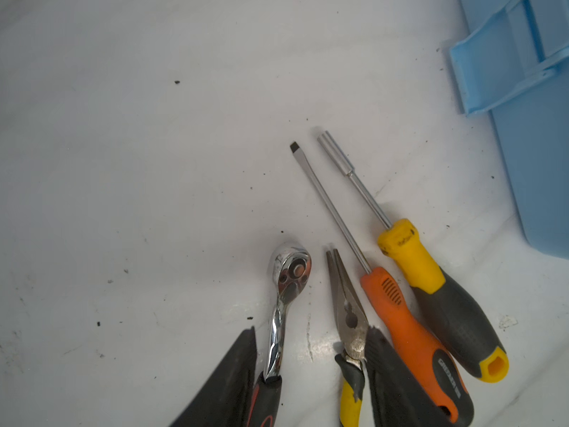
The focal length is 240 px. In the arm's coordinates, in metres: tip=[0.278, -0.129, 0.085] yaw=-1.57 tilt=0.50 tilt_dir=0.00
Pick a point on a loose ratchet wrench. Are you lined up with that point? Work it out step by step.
Loose ratchet wrench: at (288, 281)
Where the gripper would land: (309, 288)
Offset right in the image ≈ -0.014 m
Offset up in the image ≈ 0.009 m
Image right, in the arm's axes = (cos(yaw), sin(yaw)) = (cos(-1.57), sin(-1.57)) = (0.001, -1.000)
Image up, in the arm's axes = (-sin(yaw), cos(yaw)) = (1.000, 0.001)
Move = offset right · image right + offset up · image up = -0.014 · (0.001, -1.000) + 0.009 · (1.000, 0.001) = (0.009, 0.014) m
Target = tip + move = (0.278, -0.129) + (0.009, 0.014) = (0.287, -0.115) m
Length of the move = √(0.009² + 0.014²) = 0.017 m
Lined up (within 0.02 m)? 0.017 < 0.02, so yes
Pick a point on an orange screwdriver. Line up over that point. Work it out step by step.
Orange screwdriver: at (406, 325)
Where the gripper would land: (309, 288)
Offset right in the image ≈ 0.060 m
Offset up in the image ≈ -0.016 m
Image right, in the arm's axes = (cos(yaw), sin(yaw)) = (cos(-1.57), sin(-1.57)) = (0.001, -1.000)
Image up, in the arm's axes = (-sin(yaw), cos(yaw)) = (1.000, 0.001)
Move = offset right · image right + offset up · image up = 0.060 · (0.001, -1.000) + (-0.016) · (1.000, 0.001) = (-0.016, -0.060) m
Target = tip + move = (0.278, -0.129) + (-0.016, -0.060) = (0.262, -0.189) m
Length of the move = √((-0.016)² + (-0.060)²) = 0.062 m
Lined up before the move (within 0.02 m)? 0.062 ≥ 0.02, so no
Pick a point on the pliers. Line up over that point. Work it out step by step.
Pliers: at (346, 314)
Where the gripper would land: (309, 288)
Offset right in the image ≈ 0.025 m
Offset up in the image ≈ -0.014 m
Image right, in the arm's axes = (cos(yaw), sin(yaw)) = (cos(-1.57), sin(-1.57)) = (0.001, -1.000)
Image up, in the arm's axes = (-sin(yaw), cos(yaw)) = (1.000, 0.001)
Move = offset right · image right + offset up · image up = 0.025 · (0.001, -1.000) + (-0.014) · (1.000, 0.001) = (-0.014, -0.025) m
Target = tip + move = (0.278, -0.129) + (-0.014, -0.025) = (0.264, -0.154) m
Length of the move = √((-0.014)² + (-0.025)²) = 0.029 m
Lined up before the move (within 0.02 m)? 0.029 ≥ 0.02, so no
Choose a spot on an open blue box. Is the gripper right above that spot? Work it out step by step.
Open blue box: at (565, 166)
Where the gripper would land: (309, 288)
Offset right in the image ≈ 0.138 m
Offset up in the image ≈ 0.072 m
Image right, in the arm's axes = (cos(yaw), sin(yaw)) = (cos(-1.57), sin(-1.57)) = (0.001, -1.000)
Image up, in the arm's axes = (-sin(yaw), cos(yaw)) = (1.000, 0.001)
Move = offset right · image right + offset up · image up = 0.138 · (0.001, -1.000) + 0.072 · (1.000, 0.001) = (0.072, -0.138) m
Target = tip + move = (0.278, -0.129) + (0.072, -0.138) = (0.350, -0.267) m
Length of the move = √(0.072² + (-0.138)²) = 0.156 m
Lined up (within 0.02 m)? 0.156 ≥ 0.02, so no
